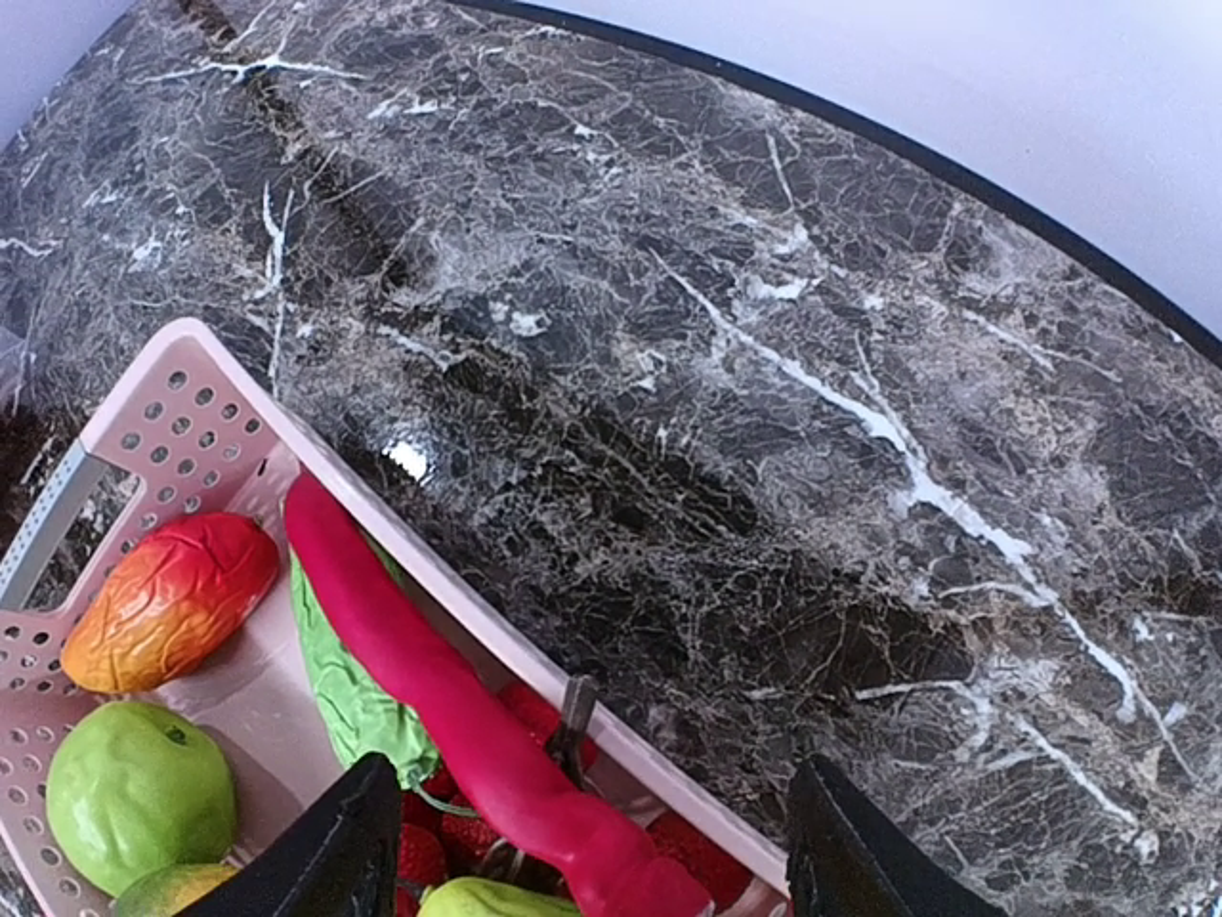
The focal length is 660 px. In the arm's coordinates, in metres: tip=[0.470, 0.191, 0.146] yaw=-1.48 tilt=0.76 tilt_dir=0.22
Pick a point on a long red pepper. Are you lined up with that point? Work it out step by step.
Long red pepper: at (617, 877)
Spot straight below the gripper: (622, 750)
Offset right in the picture ≈ 0.001 m
Offset up in the picture ≈ -0.023 m
Picture right, in the arm's axes = (cos(yaw), sin(yaw)) = (cos(-1.48), sin(-1.48)) = (0.091, -0.996)
Picture up, in the arm's axes = (-sin(yaw), cos(yaw)) = (0.996, 0.091)
Move = offset right · picture right + offset up · picture up = 0.001 · (0.091, -0.996) + (-0.023) · (0.996, 0.091) = (-0.023, -0.003) m
Target = tip + move = (0.470, 0.191) + (-0.023, -0.003) = (0.447, 0.188) m
Distance to move = √((-0.023)² + (-0.003)²) = 0.023 m
Lined up (within 0.02 m)? 0.023 ≥ 0.02, so no
